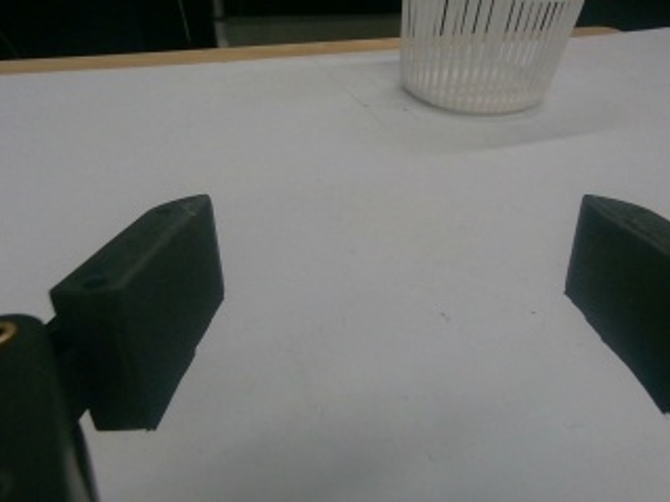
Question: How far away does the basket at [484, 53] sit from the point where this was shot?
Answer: 307 millimeters

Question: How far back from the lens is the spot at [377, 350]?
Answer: 172 millimeters

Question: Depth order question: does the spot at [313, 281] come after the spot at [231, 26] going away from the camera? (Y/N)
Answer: N

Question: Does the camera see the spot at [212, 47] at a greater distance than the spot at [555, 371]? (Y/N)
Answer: Y

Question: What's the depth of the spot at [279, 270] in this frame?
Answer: 204 millimeters

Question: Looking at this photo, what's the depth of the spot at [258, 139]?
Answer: 297 millimeters

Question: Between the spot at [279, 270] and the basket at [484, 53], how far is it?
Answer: 221 millimeters

